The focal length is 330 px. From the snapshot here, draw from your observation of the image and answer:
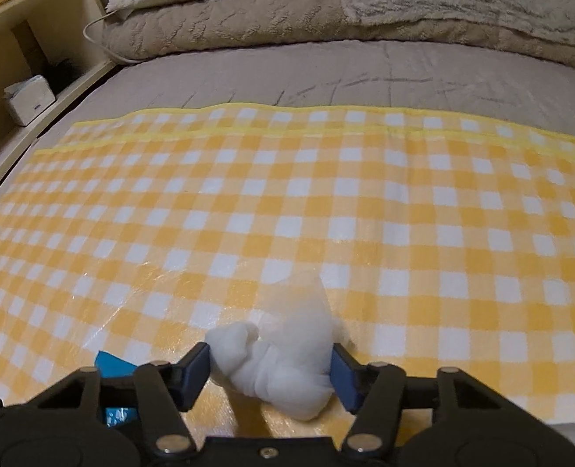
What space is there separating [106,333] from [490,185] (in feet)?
1.01

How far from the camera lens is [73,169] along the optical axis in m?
0.34

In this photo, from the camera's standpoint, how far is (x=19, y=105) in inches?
17.47

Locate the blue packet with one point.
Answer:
(111,361)

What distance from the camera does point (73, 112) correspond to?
48.6 cm

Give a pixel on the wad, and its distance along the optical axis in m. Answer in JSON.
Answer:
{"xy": [291, 351], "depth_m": 0.127}

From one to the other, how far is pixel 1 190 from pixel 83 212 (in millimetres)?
250

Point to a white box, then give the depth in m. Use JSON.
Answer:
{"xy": [30, 98], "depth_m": 0.458}

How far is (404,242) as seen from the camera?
206mm

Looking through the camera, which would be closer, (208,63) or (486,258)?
(486,258)

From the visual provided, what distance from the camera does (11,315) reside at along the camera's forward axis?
20.9 cm

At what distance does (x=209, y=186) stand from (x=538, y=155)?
1.004ft

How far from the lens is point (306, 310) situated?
5.27 inches

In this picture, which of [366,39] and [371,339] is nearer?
[371,339]

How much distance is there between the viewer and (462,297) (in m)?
0.17

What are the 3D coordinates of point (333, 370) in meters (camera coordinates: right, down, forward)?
(0.019, 0.054, 0.121)

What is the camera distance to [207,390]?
165mm

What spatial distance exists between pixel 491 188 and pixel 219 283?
217 mm

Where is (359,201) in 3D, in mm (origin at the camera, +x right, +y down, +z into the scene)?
(53, -23, 234)

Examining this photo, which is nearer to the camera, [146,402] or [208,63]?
[146,402]

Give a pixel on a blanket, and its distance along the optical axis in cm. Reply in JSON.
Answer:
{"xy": [352, 8], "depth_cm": 44.5}
